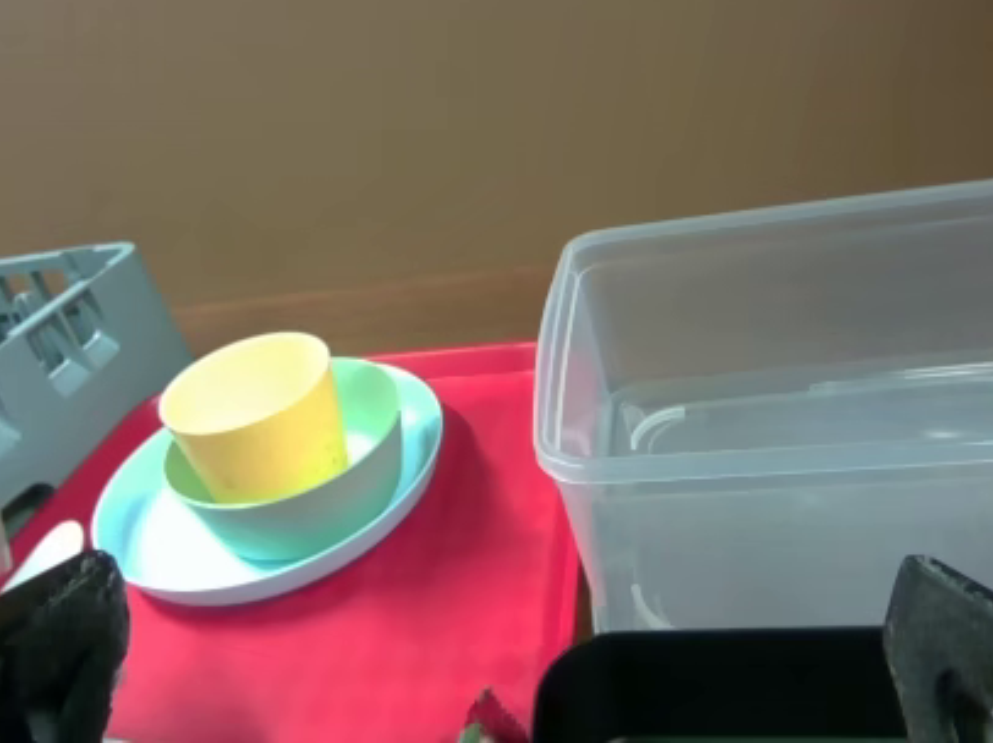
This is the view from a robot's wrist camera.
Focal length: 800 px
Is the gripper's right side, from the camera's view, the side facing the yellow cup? no
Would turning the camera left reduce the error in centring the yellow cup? yes
